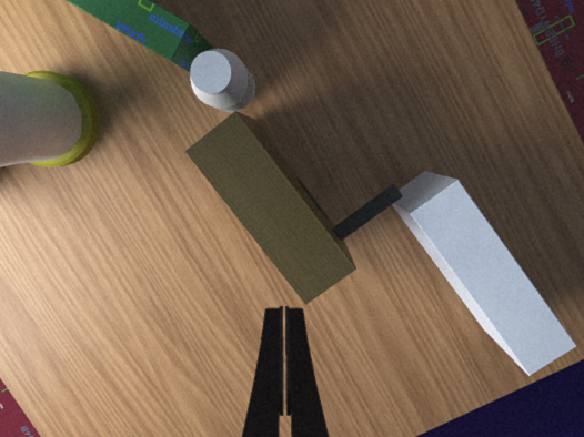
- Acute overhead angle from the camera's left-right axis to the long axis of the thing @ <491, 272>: 53 deg
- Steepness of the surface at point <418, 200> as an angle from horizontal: 90 deg
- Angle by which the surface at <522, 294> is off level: 0 deg
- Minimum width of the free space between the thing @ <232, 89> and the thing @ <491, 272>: 16.1 cm
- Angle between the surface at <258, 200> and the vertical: 90 deg
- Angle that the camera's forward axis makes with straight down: 10 deg
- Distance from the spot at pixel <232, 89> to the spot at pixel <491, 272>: 24.6 cm
